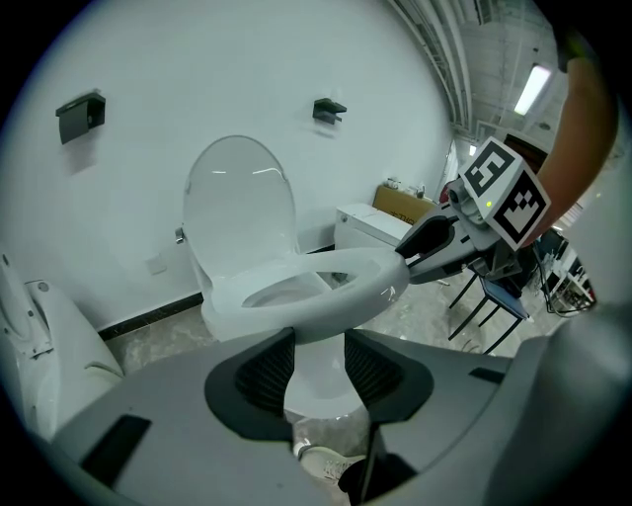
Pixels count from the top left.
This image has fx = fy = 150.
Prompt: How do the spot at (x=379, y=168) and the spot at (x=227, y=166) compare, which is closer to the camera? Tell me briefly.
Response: Closer: the spot at (x=227, y=166)

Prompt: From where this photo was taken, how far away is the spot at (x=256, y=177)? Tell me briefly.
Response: Somewhere near 39.9 centimeters.

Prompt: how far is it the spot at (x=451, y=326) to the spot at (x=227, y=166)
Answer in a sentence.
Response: I get 151.8 centimeters.

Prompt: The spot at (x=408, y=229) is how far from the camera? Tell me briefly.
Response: About 87.5 centimeters.

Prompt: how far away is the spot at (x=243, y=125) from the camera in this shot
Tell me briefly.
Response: About 48.2 centimeters from the camera.

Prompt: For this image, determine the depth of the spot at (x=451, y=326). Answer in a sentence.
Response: It's roughly 81.7 centimeters from the lens.

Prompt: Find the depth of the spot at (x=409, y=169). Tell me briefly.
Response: About 163.2 centimeters from the camera.

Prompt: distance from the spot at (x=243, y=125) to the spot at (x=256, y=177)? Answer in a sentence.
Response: It's about 36.5 centimeters.

